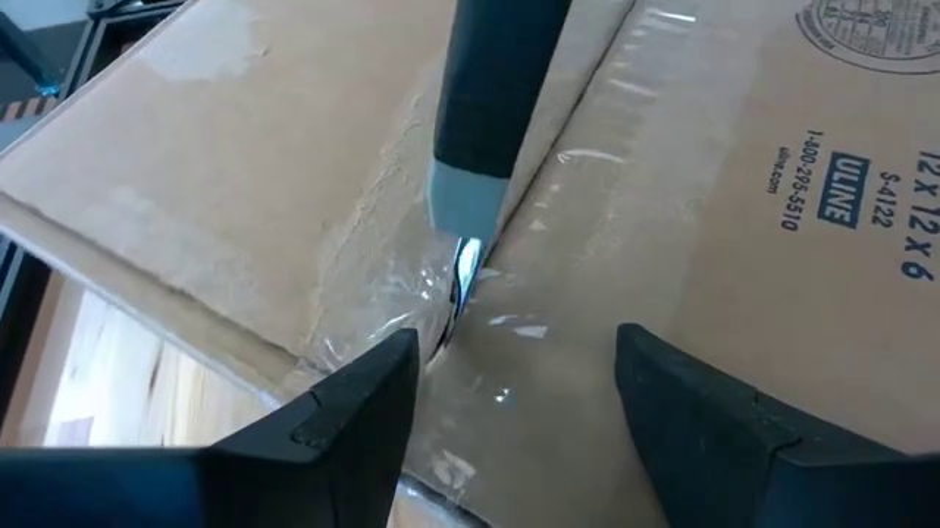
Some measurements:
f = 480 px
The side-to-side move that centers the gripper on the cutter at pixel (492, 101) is 7 millimeters left.
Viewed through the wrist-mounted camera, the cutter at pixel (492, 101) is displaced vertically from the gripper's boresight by 54 millimeters up.
